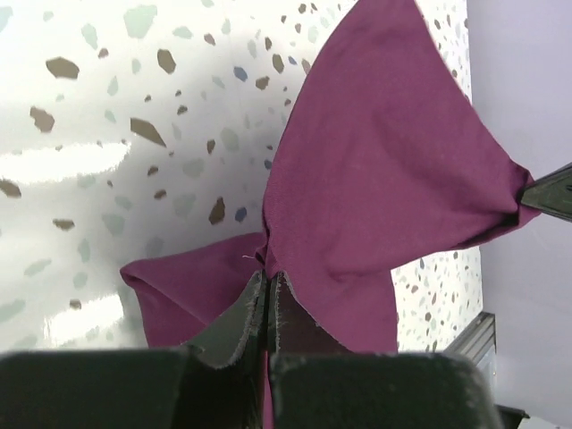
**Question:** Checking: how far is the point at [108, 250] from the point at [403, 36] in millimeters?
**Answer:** 276

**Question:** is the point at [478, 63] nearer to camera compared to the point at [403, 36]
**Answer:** nope

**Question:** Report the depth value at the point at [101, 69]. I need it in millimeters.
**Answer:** 253

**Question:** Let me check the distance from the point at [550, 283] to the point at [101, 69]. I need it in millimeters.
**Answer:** 807

